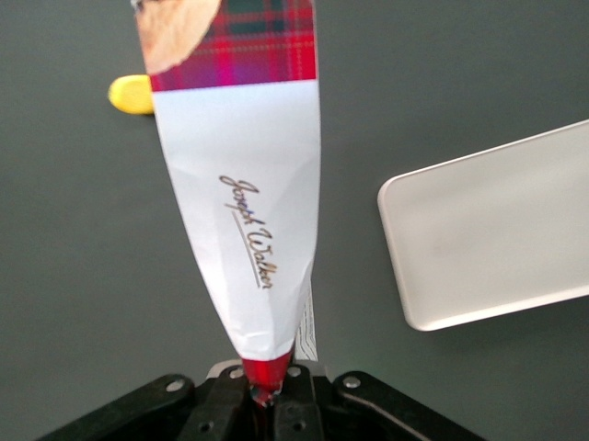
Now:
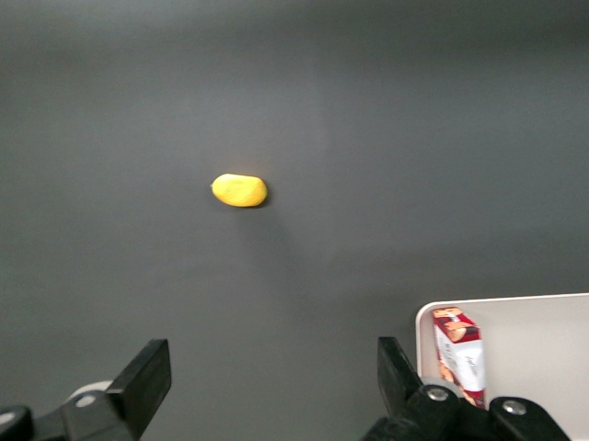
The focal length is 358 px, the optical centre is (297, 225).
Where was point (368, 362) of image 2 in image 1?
[369, 252]
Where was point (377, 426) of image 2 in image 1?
on the gripper
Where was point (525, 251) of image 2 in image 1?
[516, 74]
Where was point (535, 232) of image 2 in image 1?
[524, 47]
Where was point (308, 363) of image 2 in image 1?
hidden
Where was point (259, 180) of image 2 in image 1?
hidden
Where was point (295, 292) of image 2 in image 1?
hidden
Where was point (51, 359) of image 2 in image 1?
[48, 340]
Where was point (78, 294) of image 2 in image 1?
[45, 268]
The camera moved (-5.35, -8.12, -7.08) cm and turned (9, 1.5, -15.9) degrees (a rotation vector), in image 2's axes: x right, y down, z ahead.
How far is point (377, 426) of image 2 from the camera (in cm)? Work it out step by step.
Same point in image 1: it moves with the camera, so can't triangulate
Depth by eye: about 8.4 cm
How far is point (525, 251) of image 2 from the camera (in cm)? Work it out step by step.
Same point in image 1: (516, 74)
Lens distortion: small
With the camera's turn undone = (516, 74) rotated by (-9, -1.5, 15.9) degrees = (519, 197)
Disparity in y = 197 - 251 = -54 px
Pixels from centre = 197 - 225 = -28 px
Depth = (focal length * move down - pixels from centre * move ahead) / disparity = (358 * (-8.12) - (-28) * (-7.08)) / (-54) = (-2906.96 - 198.24) / (-54) = -3105.2 / (-54) = 57.5 cm
